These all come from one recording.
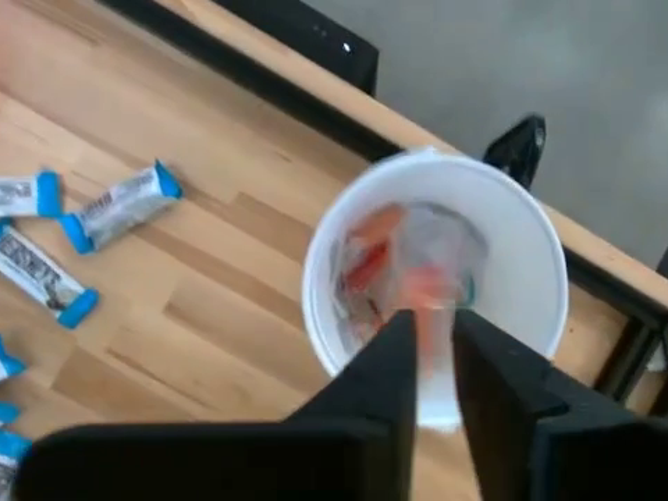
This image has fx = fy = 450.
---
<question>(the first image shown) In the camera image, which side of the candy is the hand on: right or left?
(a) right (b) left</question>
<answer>a</answer>
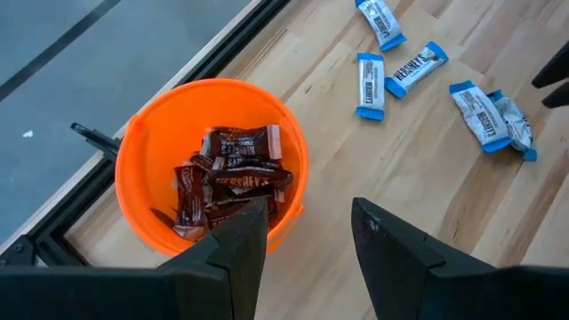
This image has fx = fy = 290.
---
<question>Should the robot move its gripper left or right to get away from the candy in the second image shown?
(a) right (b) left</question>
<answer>b</answer>
